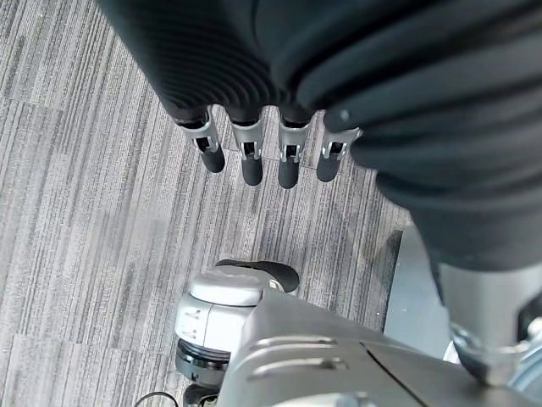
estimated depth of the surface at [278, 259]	56 centimeters
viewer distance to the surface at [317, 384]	8 centimeters
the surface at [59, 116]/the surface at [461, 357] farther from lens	The surface at [59, 116]
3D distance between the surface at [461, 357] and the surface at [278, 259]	48 centimeters
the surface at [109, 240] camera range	55 centimeters
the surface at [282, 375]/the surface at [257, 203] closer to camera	The surface at [282, 375]
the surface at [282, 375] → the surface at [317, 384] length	1 centimeter
